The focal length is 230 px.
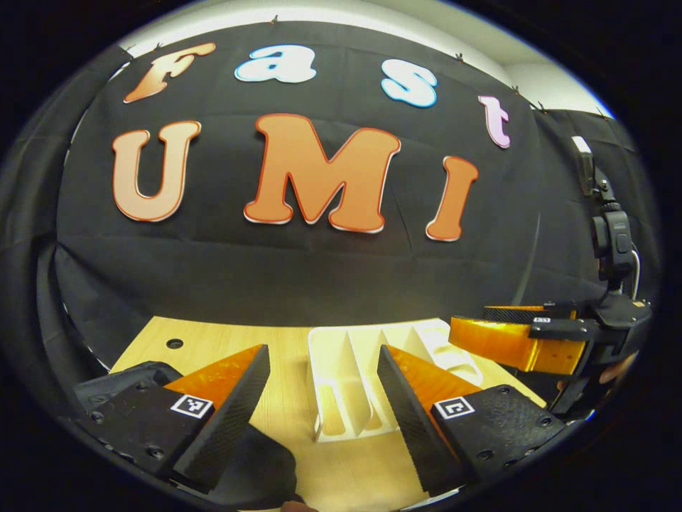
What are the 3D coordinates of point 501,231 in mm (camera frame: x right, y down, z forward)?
(666, -117, 759)

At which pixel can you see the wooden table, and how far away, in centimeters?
(200, 345), 51.9 centimeters

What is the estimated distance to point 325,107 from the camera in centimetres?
47.0

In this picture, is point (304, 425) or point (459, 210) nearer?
point (304, 425)

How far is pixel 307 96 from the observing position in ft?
1.48

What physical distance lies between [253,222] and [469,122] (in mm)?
796

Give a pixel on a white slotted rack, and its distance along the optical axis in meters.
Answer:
(331,355), 0.472 meters

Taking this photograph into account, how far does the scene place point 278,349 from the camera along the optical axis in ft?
1.90

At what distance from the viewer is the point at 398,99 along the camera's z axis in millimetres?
484

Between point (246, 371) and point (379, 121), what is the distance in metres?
0.64

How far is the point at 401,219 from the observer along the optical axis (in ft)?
2.03

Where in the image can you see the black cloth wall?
(293, 269)

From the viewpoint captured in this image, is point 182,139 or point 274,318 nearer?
point 182,139

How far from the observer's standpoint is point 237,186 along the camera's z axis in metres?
0.50

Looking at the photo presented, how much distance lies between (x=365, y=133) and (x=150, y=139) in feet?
1.97

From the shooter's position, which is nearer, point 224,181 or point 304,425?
point 304,425

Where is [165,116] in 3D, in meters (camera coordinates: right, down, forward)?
(-0.470, -0.455, 0.367)

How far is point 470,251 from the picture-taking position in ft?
2.43

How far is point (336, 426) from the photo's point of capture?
0.34 metres

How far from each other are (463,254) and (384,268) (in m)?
0.32
